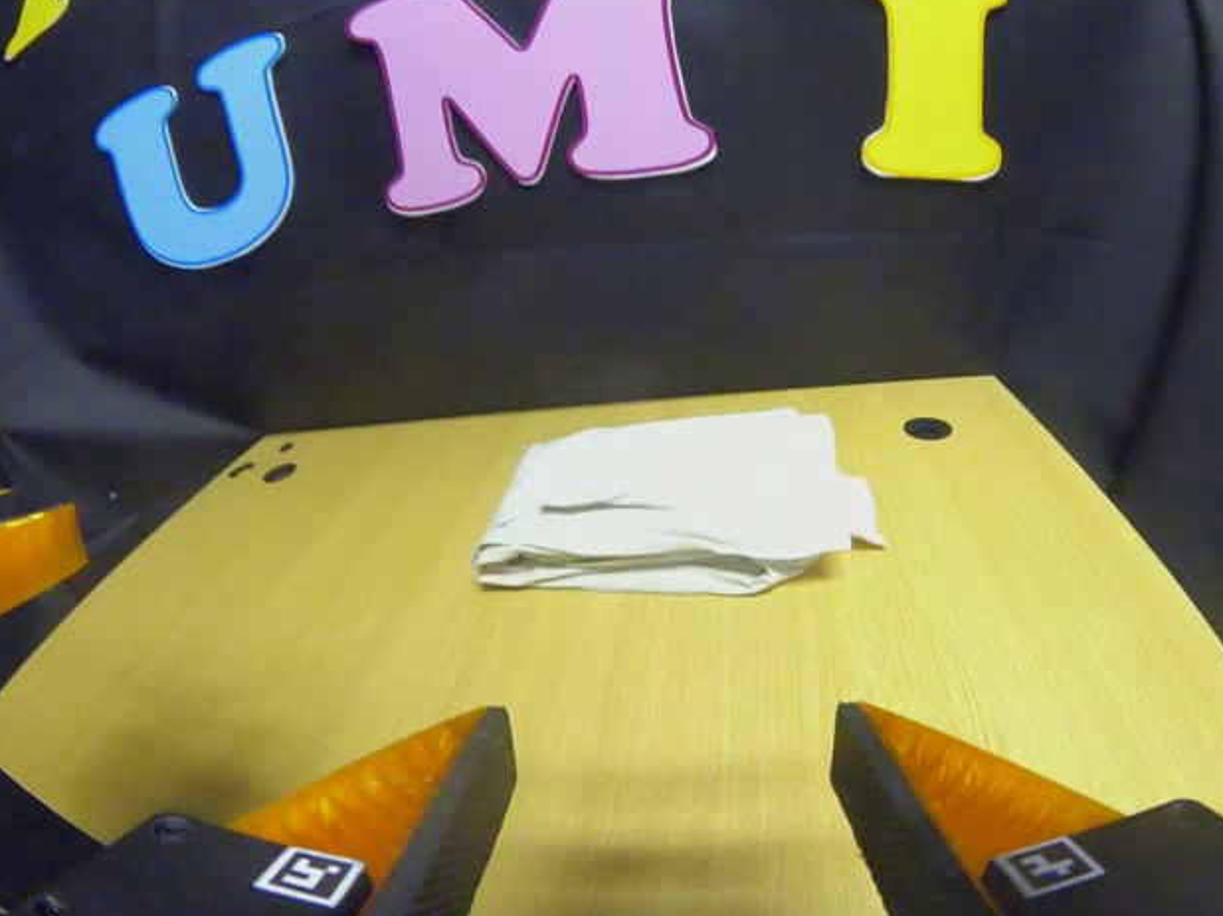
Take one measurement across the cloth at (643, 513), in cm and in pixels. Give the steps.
Actual span ≈ 34.5 cm
Opposite edges: (488, 530), (869, 490)
Span in the image = √((869 - 488)² + (530 - 490)²) = 383 px
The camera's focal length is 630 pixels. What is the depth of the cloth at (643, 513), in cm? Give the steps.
Distance = focal length × actual span / span in the image = 630 × 34.5 / 383 = 56.7 cm
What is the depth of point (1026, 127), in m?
0.553
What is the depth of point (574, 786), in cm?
33.0
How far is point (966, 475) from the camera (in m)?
0.584
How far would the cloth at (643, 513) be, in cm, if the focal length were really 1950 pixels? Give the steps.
Distance = focal length × actual span / span in the image = 1950 × 34.5 / 383 = 175.7 cm
